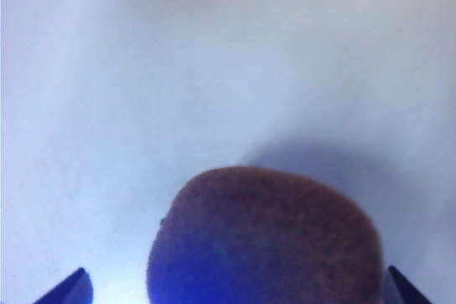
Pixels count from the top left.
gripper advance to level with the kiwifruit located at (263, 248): 0.6 cm.
